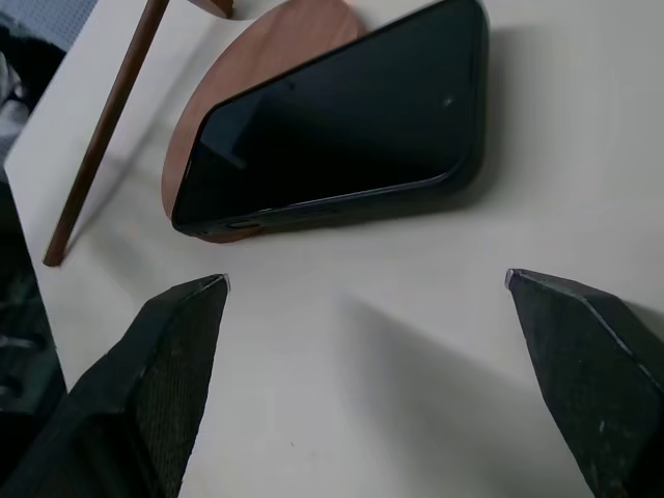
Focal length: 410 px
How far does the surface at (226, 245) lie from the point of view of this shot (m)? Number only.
0.190
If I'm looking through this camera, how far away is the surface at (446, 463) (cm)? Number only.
9.9
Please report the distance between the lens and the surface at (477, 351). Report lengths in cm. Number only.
10.4
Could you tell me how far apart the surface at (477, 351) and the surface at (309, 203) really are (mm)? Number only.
70
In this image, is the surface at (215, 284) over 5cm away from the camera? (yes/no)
Yes.
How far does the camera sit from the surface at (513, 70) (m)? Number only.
0.125
